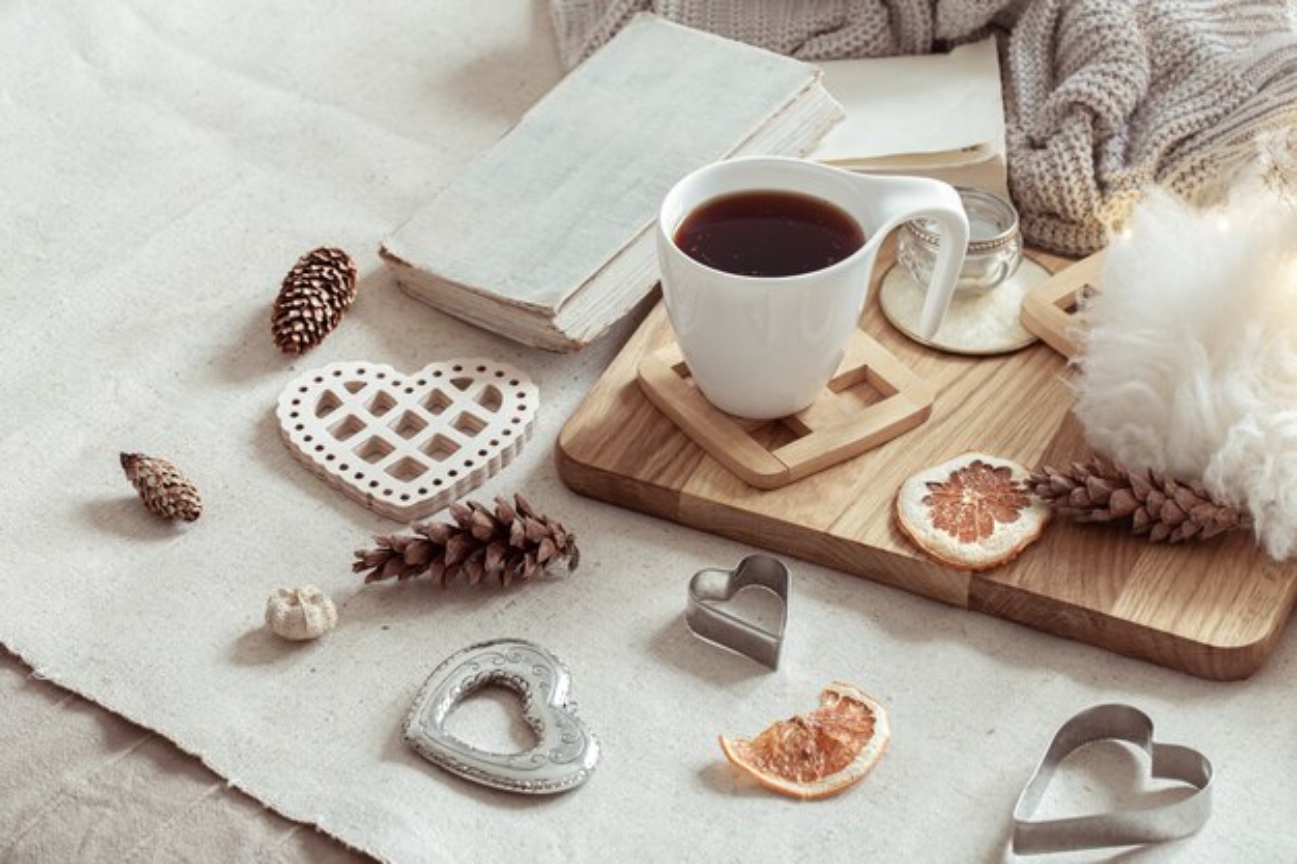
Please identify which of the spot at <152, 81> and the small heart cookie cutter near <1119, 819> is nearest the camera. Answer in a sentence.

Measured from the camera, the closer of the spot at <152, 81> and the small heart cookie cutter near <1119, 819> is the small heart cookie cutter near <1119, 819>.

Are the camera and the white ceramic cup near <790, 309> separated by more than 2 metres?

nope

Judging by depth only, is the white wooden heart ornament near <409, 429> nearer to the viewer than the spot at <19, 110>?

yep

Checking: how far is the spot at <556, 114> from my camera right now? Answer in a sentence.

In this image, the depth of the spot at <556, 114> is roughly 1.174 metres.

I'd like the distance from the camera to the wooden trivet coaster near <809, 427>. Answer in a sentence.

Seen from the camera, the wooden trivet coaster near <809, 427> lies at a depth of 1.039 metres.

Depth of the pine cone near <473, 545> from the viewer? Answer in a sentence.

The camera is separated from the pine cone near <473, 545> by 0.990 metres.

Please determine how far apart the wooden trivet coaster near <809, 427> and the white ceramic cup near <790, 309> are. Answer in a sentence.

The straight-line distance between the wooden trivet coaster near <809, 427> and the white ceramic cup near <790, 309> is 0.071 metres.

Kindly provide the distance between the white wooden heart ornament near <409, 429> and the pine cone near <473, 545>. Answer in a sentence.

The vector from the white wooden heart ornament near <409, 429> to the pine cone near <473, 545> has a length of 0.095 metres.

